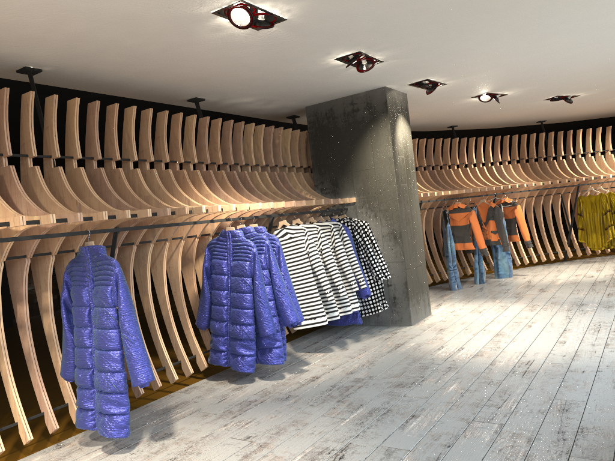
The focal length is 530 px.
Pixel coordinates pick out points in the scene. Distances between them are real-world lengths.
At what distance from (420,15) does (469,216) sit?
495 centimetres

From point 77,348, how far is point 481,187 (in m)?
7.53

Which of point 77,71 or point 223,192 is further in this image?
point 223,192

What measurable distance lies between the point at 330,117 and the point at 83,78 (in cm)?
295

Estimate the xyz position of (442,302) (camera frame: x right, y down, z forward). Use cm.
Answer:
(187, 113, 736)

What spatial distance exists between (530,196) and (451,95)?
3.92m

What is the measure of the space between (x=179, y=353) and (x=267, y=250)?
125cm

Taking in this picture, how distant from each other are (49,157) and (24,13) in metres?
1.19

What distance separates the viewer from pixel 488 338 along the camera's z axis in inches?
204

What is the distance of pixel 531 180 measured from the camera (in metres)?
9.80

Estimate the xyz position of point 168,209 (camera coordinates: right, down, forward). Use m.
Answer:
(-1.04, -0.09, 3.97)

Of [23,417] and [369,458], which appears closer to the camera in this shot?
[369,458]

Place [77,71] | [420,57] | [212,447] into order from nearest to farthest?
[212,447], [77,71], [420,57]

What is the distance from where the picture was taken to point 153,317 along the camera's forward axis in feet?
15.4

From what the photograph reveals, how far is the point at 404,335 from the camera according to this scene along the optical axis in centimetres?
572

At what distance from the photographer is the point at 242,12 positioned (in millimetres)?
3541

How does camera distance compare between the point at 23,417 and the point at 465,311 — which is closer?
the point at 23,417

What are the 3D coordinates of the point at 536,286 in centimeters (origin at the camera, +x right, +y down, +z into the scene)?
(338, 96, 787)

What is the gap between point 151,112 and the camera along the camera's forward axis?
482cm

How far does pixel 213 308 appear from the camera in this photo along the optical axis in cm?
475

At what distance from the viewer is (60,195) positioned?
4.07 m

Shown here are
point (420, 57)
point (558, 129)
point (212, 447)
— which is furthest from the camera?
point (558, 129)

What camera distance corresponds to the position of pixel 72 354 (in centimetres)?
365
